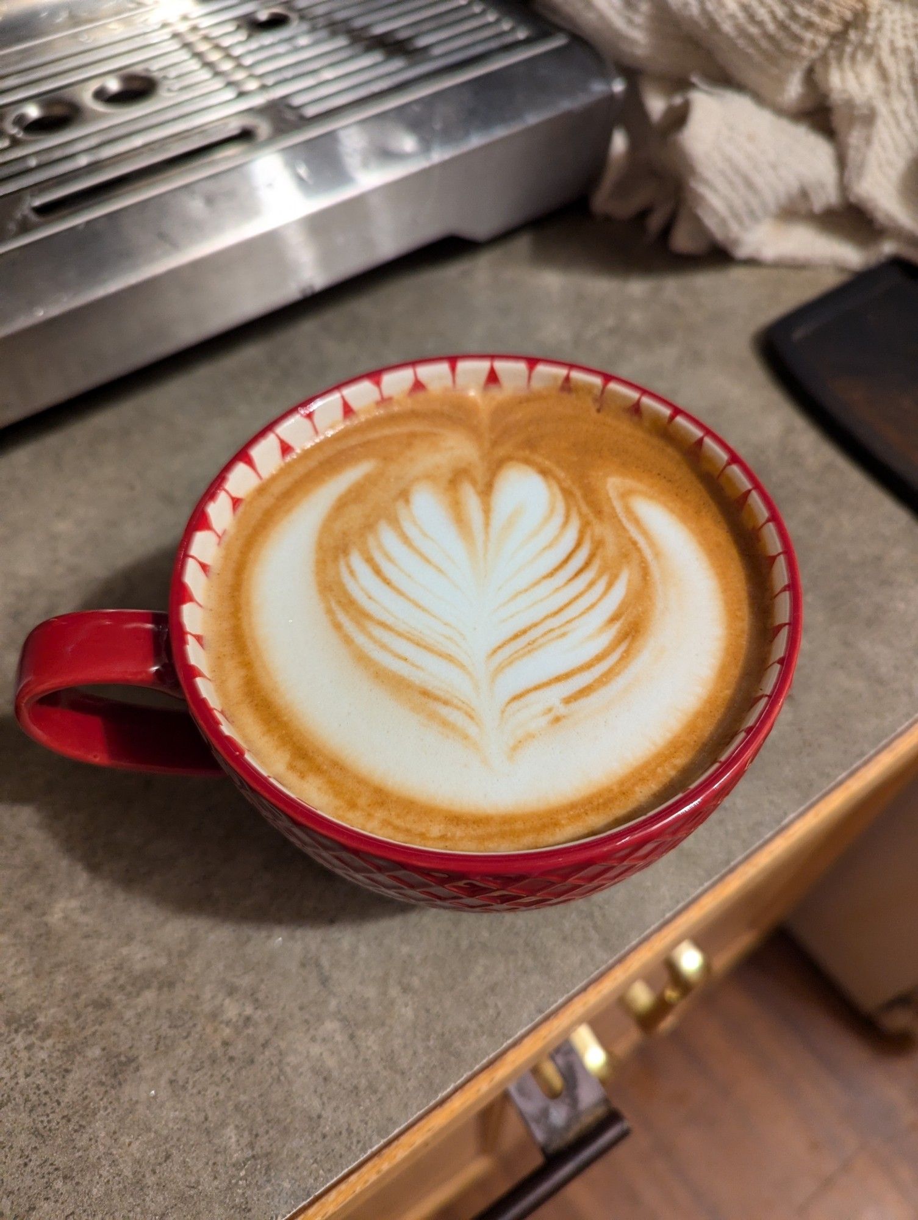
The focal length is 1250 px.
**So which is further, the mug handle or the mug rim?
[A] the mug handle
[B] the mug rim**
A

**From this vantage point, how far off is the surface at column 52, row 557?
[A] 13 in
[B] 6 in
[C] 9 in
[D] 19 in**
A

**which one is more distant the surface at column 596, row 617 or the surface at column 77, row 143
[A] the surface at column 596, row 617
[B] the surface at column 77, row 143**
B

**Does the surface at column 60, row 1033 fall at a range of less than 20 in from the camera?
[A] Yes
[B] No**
A

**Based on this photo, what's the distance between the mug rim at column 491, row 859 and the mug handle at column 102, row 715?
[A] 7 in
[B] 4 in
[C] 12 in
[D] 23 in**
B

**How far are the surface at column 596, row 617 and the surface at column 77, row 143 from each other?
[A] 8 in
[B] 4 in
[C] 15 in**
A

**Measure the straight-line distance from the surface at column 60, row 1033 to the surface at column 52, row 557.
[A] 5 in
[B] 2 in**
A

